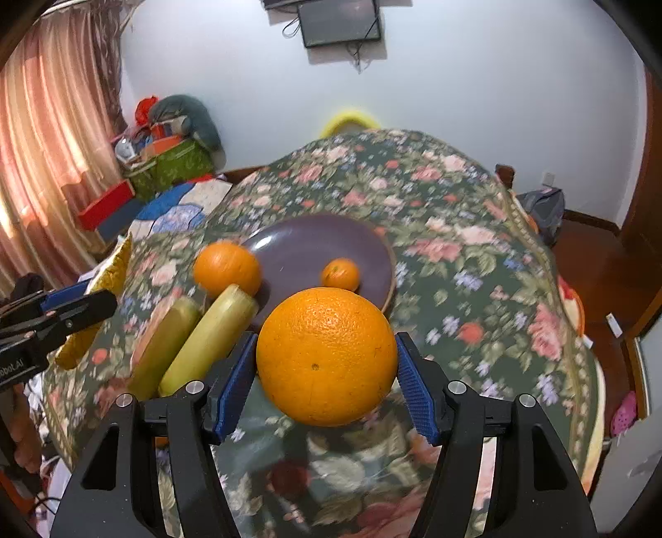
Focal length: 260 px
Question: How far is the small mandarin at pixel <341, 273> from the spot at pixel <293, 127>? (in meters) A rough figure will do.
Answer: 1.41 m

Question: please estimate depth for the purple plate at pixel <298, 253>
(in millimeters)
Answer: 281 mm

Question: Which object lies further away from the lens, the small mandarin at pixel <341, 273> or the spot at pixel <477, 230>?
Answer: the spot at pixel <477, 230>

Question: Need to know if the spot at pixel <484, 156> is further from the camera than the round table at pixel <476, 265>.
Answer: yes

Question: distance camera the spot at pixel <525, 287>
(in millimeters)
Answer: 203 mm

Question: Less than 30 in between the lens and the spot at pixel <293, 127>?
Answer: no

